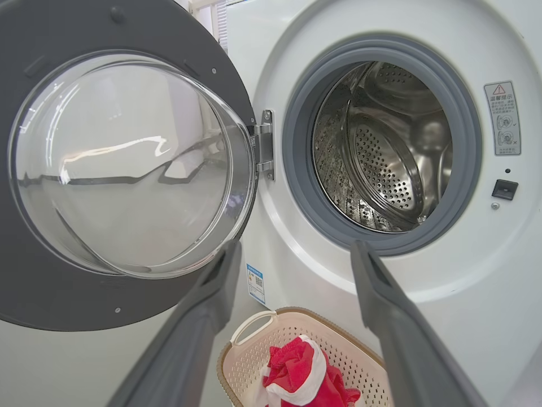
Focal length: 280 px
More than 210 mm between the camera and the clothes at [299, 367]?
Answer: Yes.
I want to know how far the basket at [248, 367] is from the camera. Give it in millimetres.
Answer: The camera is 552 mm from the basket at [248, 367].
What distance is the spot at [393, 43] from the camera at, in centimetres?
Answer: The depth is 37.1 cm.
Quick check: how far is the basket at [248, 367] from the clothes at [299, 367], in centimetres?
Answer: They're about 19.6 cm apart.
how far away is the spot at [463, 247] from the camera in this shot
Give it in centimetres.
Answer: It's 37.0 cm away.
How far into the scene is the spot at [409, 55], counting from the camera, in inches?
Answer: Maybe 14.2 in.
